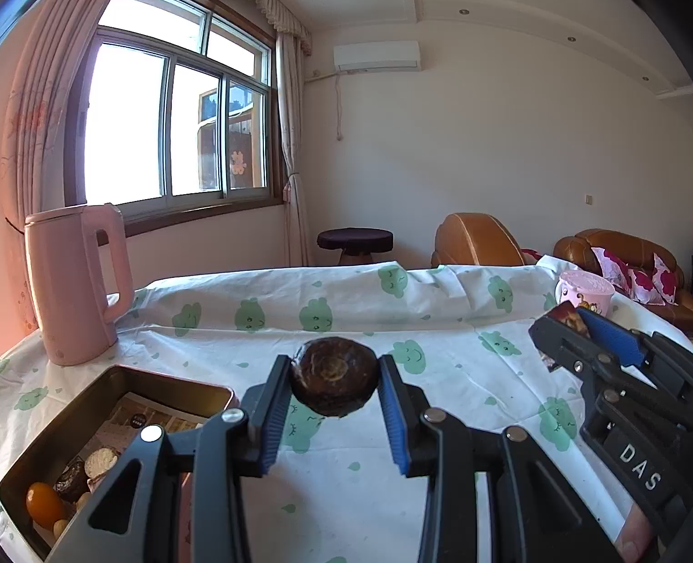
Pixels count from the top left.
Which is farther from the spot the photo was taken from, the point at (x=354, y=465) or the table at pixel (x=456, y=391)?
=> The table at pixel (x=456, y=391).
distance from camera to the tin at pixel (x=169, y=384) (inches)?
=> 7.5 inches.
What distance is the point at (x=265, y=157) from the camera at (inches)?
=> 82.2 inches.
